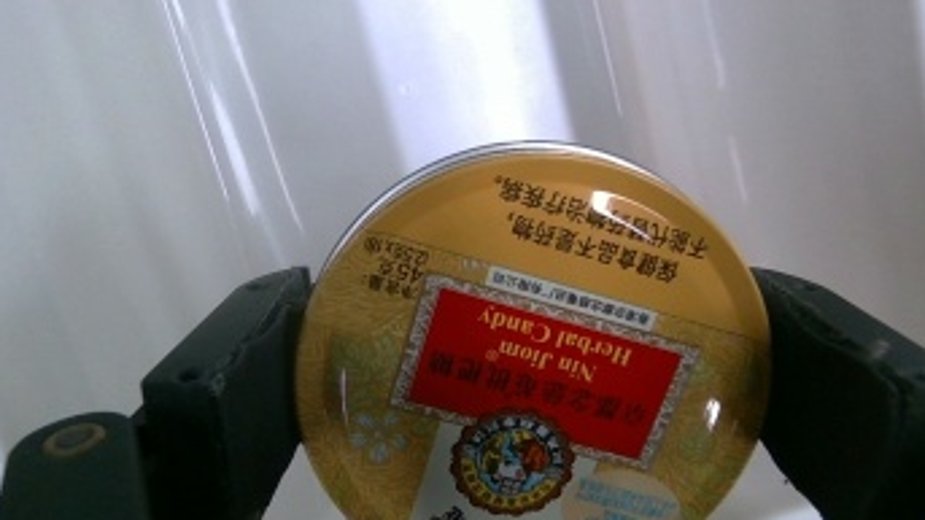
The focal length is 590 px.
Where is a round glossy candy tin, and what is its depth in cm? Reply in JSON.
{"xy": [535, 343], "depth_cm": 8.2}
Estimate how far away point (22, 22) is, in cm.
19.4
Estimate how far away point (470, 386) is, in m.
0.083
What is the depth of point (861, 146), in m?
0.230
